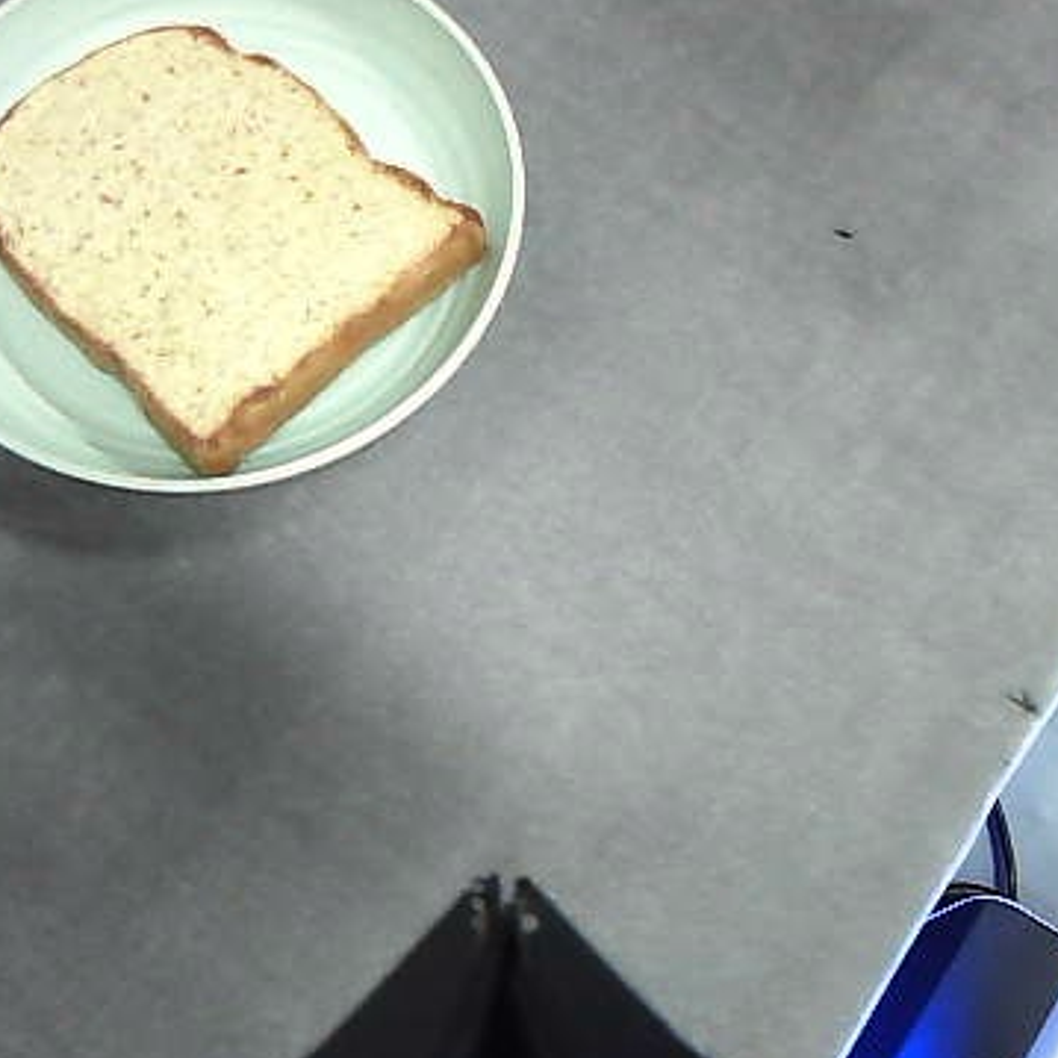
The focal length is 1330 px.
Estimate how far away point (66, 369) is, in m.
0.411
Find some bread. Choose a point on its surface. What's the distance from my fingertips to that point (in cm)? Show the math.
Where the fingertips would meet: pixel (501, 923), depth ≈ 13.3 cm
Bread: pixel (175, 195), depth ≈ 41.2 cm
Forward = object depth - fingertip depth = 41.2 - 13.3 = 27.9 cm
Right of the fingertips ≈ -10.0 cm
Down from the fingertips ≈ -16.7 cm
Distance = √(forward² + right² + down²) = √(27.9² + (-10.0)² + (-16.7)²) = 34.0 cm
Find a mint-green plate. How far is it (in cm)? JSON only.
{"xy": [340, 19], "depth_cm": 43.7}
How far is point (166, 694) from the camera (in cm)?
39.0
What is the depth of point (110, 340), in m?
0.398
